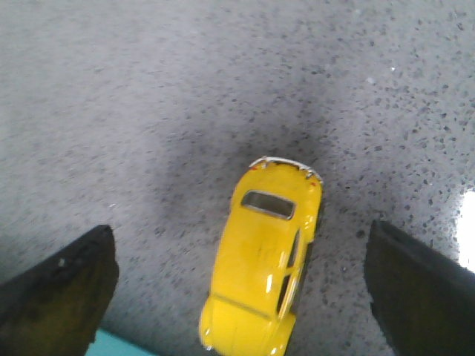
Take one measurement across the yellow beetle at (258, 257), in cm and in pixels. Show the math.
Actual size ≈ 4.3 cm
Endpoints: (219, 247), (302, 269)
Apparent size = √((302 - 219)² + (269 - 247)²) = 86 px
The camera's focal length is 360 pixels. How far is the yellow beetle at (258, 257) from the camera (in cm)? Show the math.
Distance = focal length × actual size / apparent size = 360 × 4.3 / 86 = 18.0 cm
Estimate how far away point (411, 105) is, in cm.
18.5
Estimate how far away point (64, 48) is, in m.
0.266
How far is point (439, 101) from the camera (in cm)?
18.1
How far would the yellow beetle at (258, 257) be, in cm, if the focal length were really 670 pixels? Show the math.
Distance = focal length × actual size / apparent size = 670 × 4.3 / 86 = 33.5 cm
